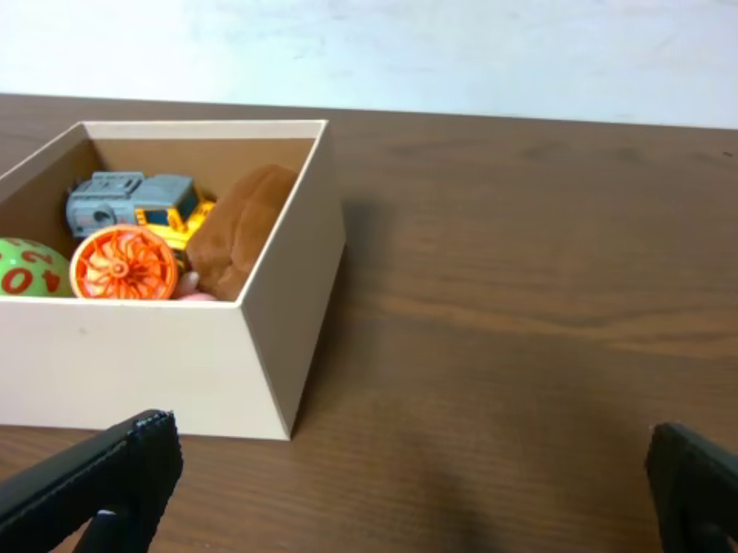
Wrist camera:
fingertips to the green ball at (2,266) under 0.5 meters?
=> yes
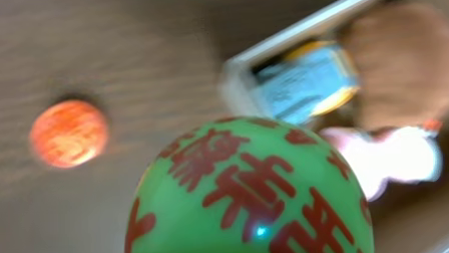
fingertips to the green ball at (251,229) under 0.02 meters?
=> no
